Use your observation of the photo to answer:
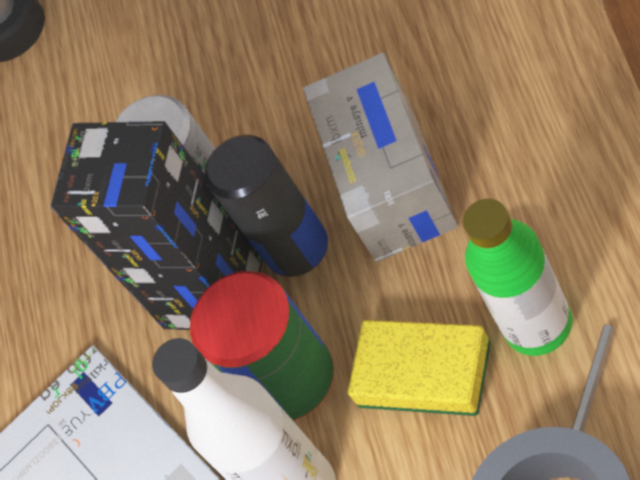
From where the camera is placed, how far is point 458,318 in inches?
50.36

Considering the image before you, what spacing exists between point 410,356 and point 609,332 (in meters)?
0.14

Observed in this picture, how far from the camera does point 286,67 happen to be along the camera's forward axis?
144.0cm

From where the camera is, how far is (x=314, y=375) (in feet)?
4.11

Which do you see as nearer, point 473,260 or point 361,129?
point 473,260

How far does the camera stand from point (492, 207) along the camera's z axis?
1.12 m

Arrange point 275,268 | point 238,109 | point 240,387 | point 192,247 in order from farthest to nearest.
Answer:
1. point 238,109
2. point 275,268
3. point 192,247
4. point 240,387

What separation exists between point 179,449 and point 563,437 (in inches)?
11.76

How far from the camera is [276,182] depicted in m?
1.24

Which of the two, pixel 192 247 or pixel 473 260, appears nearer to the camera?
pixel 473 260

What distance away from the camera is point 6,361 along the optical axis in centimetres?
139.1

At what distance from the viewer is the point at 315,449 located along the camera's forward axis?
122.0cm

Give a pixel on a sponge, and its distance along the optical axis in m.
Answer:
[420,367], 1.240 m

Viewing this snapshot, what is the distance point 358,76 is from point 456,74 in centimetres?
10.1

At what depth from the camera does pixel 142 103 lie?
1311 mm

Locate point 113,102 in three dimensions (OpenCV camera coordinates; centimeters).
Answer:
(-17.6, -11.8, 148.2)

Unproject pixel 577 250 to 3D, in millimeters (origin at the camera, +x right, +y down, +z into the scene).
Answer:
(189, 8, 1274)

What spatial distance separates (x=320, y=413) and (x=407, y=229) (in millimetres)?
152
